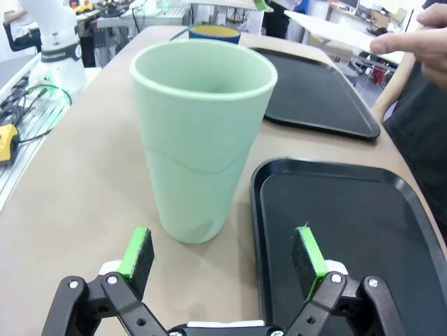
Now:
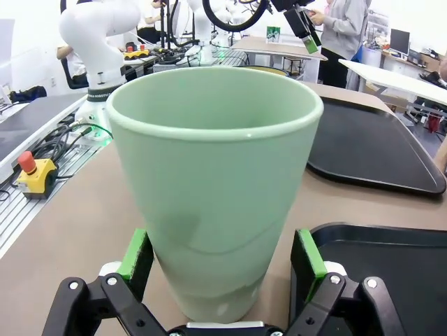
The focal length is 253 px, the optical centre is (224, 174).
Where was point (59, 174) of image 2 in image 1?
[21, 138]
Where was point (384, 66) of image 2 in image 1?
[331, 18]
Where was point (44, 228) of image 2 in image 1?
[31, 187]
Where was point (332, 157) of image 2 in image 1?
[278, 104]
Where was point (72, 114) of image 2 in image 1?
[25, 77]
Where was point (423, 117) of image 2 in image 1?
[368, 69]
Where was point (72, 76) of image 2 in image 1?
[14, 39]
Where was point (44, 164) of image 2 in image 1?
[7, 131]
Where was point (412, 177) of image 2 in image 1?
[349, 123]
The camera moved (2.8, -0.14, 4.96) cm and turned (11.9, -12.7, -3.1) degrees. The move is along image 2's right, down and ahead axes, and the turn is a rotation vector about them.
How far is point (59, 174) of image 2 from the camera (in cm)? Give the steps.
Match in image 1: (21, 138)
Lens distortion: too large to triangulate
Depth by eye ≈ 54.7 cm
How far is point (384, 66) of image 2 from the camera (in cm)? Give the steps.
Match in image 1: (331, 18)
Lens distortion: too large to triangulate
Depth by eye ≈ 304.7 cm
